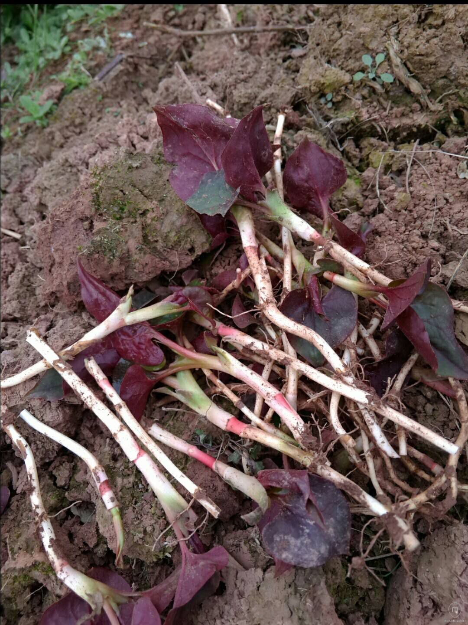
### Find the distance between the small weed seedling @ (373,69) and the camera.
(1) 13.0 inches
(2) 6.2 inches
1

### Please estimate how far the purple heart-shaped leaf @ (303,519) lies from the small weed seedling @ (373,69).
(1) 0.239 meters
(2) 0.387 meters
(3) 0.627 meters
1

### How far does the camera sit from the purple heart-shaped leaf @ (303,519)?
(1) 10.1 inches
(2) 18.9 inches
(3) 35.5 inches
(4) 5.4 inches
1

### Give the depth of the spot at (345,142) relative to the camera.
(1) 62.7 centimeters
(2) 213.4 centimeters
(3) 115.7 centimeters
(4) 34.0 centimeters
4

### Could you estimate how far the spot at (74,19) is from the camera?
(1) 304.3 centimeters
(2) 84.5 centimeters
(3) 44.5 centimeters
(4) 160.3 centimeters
3

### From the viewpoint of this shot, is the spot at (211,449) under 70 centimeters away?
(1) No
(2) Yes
2

